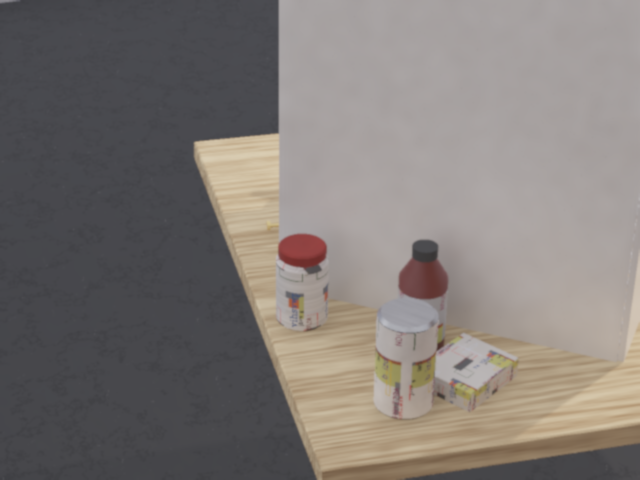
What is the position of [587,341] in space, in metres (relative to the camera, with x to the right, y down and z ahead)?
(0.311, 0.118, 1.764)

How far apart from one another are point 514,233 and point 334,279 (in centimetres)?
24.5

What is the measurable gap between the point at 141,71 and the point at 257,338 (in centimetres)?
133.1

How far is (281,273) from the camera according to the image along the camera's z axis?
1.773 meters

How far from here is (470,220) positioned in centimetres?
174.4

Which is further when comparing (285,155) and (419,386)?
(285,155)

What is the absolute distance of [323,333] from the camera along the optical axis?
5.923ft

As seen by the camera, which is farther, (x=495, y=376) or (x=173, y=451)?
(x=173, y=451)

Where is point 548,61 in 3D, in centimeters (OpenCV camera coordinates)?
(24.3, -19.0, 161.5)

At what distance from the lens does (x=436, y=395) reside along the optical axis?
1.699m

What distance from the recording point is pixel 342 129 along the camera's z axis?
1749mm

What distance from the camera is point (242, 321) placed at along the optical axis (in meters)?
3.080

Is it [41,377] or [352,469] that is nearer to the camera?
[352,469]

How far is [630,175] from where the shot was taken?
1.643 metres

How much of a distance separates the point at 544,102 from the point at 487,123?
7.1 centimetres

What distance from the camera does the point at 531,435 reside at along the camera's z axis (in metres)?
1.641

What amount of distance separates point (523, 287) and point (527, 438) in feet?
0.662
